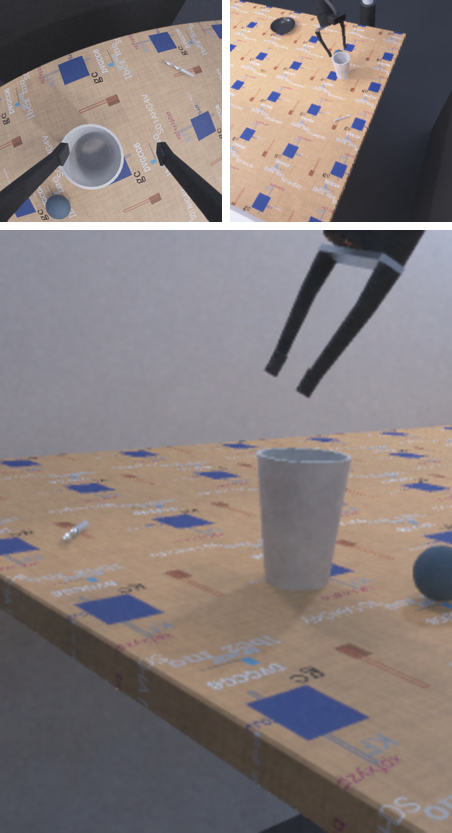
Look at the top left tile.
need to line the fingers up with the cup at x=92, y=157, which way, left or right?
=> The lateral correction needed for the cup at x=92, y=157 is to the left.
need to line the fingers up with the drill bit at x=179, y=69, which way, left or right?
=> The lateral correction needed for the drill bit at x=179, y=69 is to the right.
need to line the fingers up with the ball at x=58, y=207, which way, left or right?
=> The lateral correction needed for the ball at x=58, y=207 is to the left.
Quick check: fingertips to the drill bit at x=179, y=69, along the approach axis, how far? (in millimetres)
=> In the gripper's forward direction, the gap from the tips to the drill bit at x=179, y=69 measures 215 millimetres.
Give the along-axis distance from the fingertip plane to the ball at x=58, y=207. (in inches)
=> The fingertips would come level with the ball at x=58, y=207 after a forward move of 2.0 inches.
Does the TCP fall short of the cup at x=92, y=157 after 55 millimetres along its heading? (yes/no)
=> Yes
